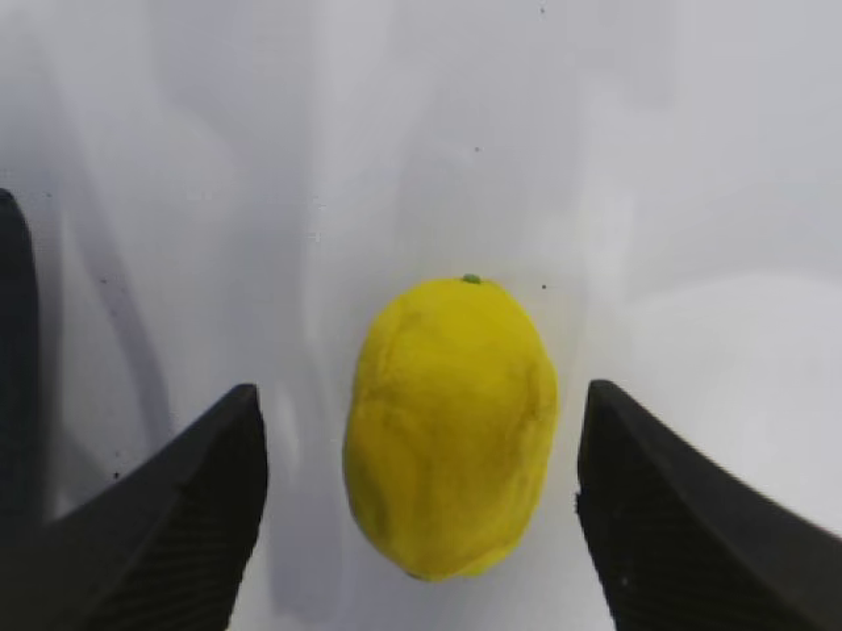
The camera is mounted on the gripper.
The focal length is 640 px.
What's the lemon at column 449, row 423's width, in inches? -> 1.8 inches
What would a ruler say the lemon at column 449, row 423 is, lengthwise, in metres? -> 0.067 metres
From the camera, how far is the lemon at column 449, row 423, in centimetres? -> 12.9 centimetres
